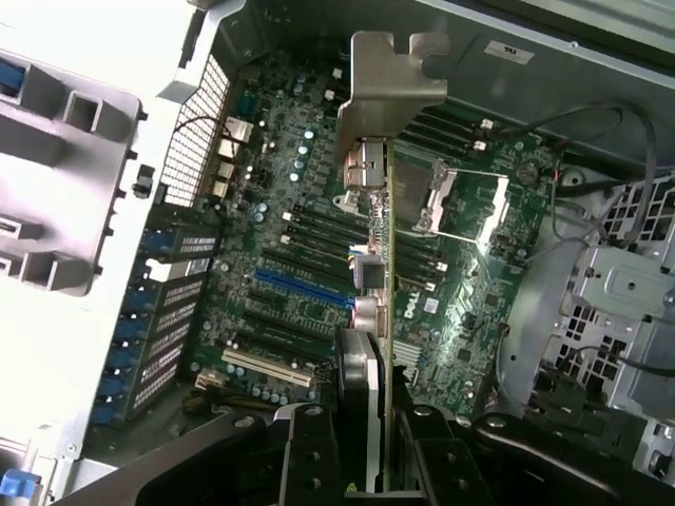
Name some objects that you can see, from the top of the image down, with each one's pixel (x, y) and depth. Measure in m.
- grey plastic panel: [65, 138]; 0.404 m
- green motherboard: [281, 286]; 0.389 m
- grey plastic panel: [55, 346]; 0.418 m

